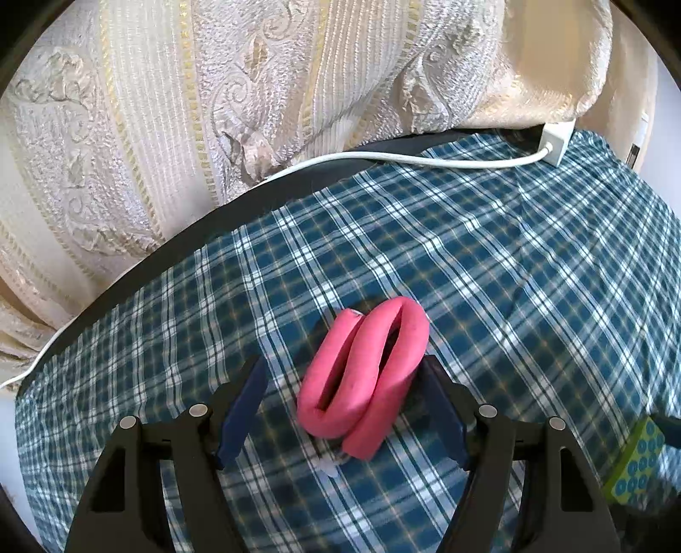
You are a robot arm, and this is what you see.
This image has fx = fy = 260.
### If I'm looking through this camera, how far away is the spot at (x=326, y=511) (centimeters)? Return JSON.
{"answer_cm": 8.9}

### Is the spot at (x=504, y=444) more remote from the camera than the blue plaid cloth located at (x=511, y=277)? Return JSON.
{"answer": false}

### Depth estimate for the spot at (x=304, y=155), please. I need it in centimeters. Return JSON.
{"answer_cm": 22.3}

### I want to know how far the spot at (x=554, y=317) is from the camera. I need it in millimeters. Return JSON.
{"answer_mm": 119}

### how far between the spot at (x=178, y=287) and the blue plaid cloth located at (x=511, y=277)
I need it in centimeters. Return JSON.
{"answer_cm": 23.9}

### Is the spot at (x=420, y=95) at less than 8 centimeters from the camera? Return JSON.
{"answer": false}

